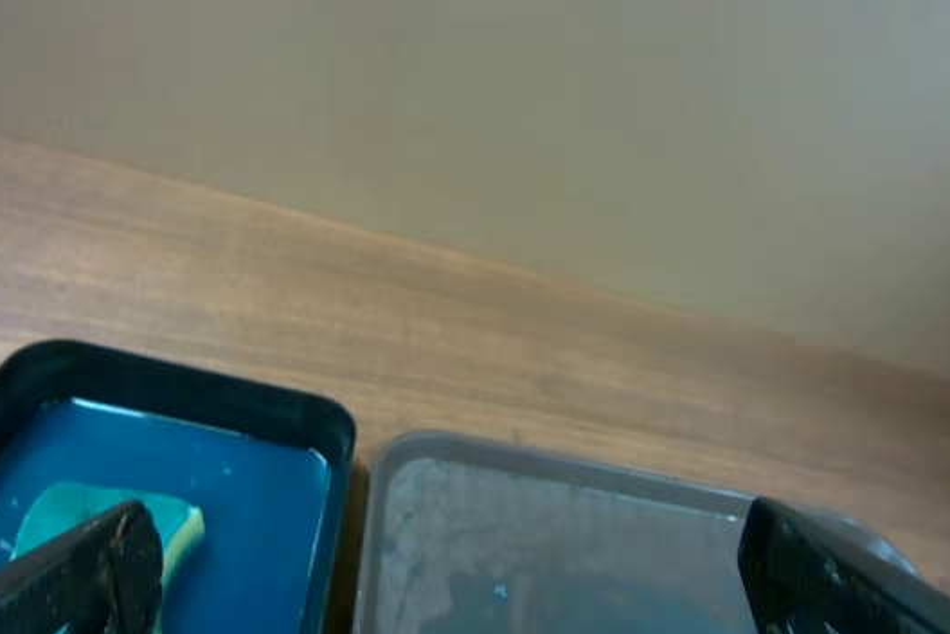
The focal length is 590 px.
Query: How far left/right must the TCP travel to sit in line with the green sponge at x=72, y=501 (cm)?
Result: 16.8cm left
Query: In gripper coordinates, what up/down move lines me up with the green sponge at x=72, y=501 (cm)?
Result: 11.2cm down
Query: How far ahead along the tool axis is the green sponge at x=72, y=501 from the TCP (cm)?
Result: 12.6cm
